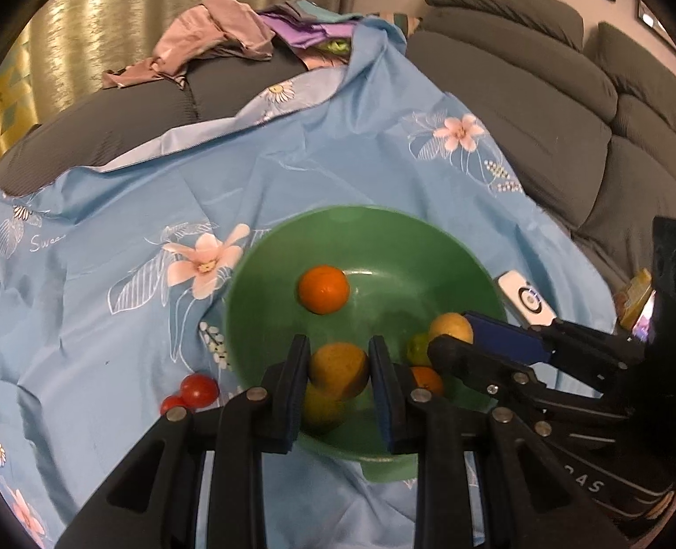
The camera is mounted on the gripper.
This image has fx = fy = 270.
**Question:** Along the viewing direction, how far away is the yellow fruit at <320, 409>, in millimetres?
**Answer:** 172mm from the camera.

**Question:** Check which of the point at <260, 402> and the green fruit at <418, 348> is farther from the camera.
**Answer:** That would be the green fruit at <418, 348>.

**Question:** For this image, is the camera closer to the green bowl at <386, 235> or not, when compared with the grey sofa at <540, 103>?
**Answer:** yep

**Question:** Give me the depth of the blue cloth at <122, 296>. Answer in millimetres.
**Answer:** 214mm, roughly.

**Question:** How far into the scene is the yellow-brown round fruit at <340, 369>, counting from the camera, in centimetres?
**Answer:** 10.2cm or so.

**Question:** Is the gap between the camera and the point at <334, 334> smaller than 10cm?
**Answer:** nope

